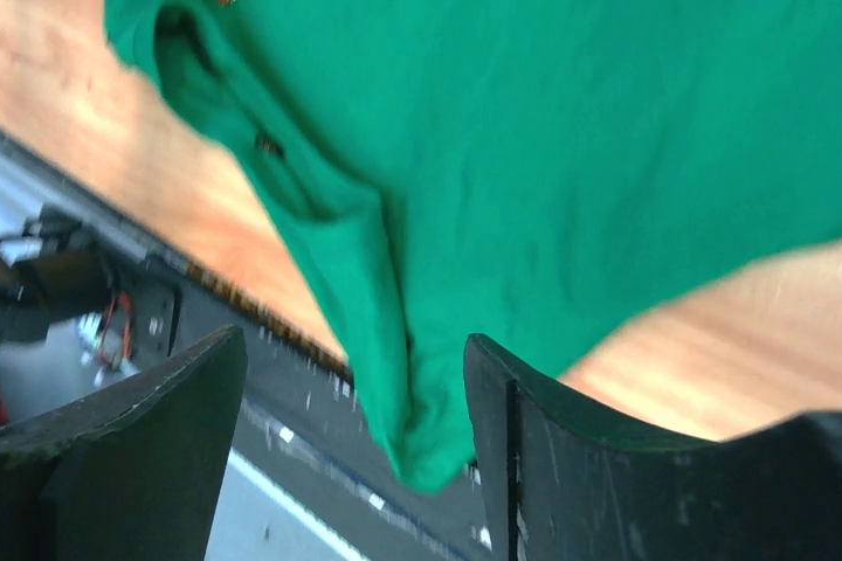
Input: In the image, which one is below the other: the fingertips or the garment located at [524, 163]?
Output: the fingertips
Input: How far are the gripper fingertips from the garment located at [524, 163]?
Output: 13.1 centimetres
